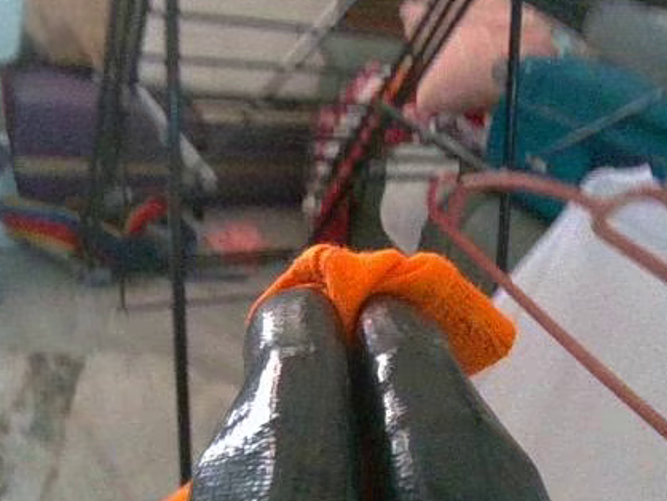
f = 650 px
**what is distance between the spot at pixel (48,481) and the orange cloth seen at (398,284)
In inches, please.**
39.4in

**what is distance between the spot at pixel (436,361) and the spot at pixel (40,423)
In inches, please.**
43.0in

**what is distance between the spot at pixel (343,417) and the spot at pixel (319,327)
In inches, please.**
0.7in

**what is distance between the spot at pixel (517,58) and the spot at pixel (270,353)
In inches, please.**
40.6in

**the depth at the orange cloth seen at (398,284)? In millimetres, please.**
91mm

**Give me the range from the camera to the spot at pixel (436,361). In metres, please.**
0.076m

